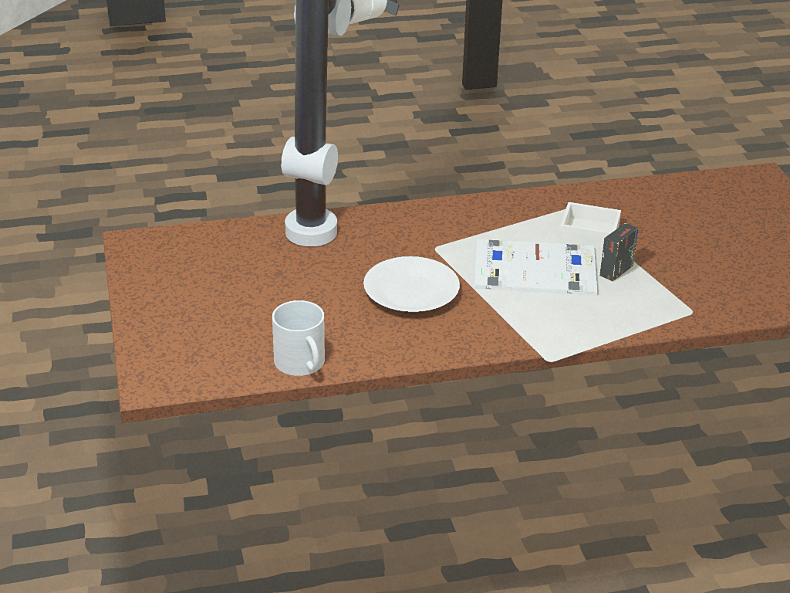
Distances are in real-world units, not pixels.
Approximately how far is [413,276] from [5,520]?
3.910 ft

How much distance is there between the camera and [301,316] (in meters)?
2.483

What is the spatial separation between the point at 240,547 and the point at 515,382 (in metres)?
0.893

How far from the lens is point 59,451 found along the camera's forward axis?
3399 mm

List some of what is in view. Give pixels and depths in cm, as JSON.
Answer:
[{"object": "mug", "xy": [298, 337], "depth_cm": 240.3}, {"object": "box", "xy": [619, 252], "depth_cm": 266.7}]

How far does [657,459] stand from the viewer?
11.201 feet

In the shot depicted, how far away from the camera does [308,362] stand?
7.995 feet

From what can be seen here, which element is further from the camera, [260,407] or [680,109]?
[680,109]

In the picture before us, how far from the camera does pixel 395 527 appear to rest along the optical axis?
3.209m

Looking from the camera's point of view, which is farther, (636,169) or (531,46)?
(531,46)

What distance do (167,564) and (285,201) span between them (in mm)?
1539

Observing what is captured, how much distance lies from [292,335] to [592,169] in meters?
2.339

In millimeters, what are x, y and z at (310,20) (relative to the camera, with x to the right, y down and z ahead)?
(-153, -500, 2541)

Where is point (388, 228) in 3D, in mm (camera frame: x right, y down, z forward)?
(-13, -137, 2840)

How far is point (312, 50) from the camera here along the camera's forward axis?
2571mm

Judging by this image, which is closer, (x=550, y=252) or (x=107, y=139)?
(x=550, y=252)

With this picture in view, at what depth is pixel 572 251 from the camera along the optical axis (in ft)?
9.079

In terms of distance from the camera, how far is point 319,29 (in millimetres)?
2555
